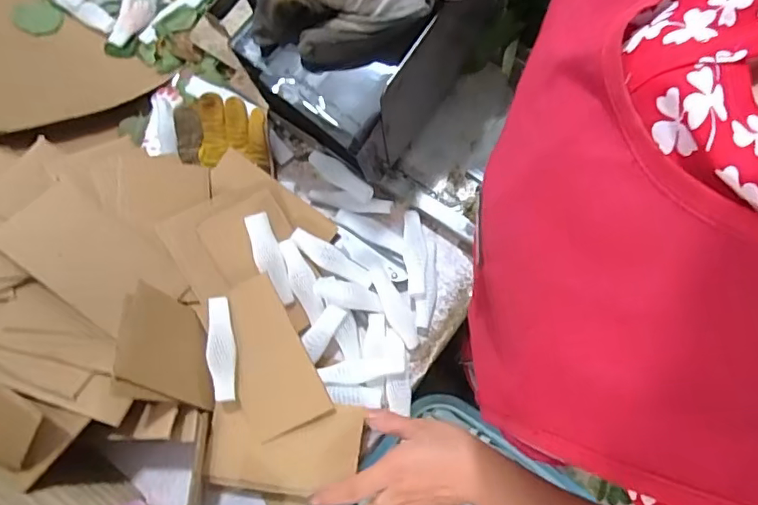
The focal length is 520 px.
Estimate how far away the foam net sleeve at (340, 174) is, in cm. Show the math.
Endpoints: (309, 155), (373, 197)
Physical size ≈ 8.3 cm
Apparent size = √((373 − 309)² + (197 − 155)²) = 77 px
Distance from the camera = focal length × physical size ÷ apparent size = 520 × 8.3 ÷ 77 = 56.1 cm
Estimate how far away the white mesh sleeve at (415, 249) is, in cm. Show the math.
Endpoints: (413, 211), (416, 298)
Physical size ≈ 9.3 cm
Apparent size = √((416 − 413)² + (298 − 211)²) = 87 px
Distance from the camera = focal length × physical size ÷ apparent size = 520 × 9.3 ÷ 87 = 55.6 cm
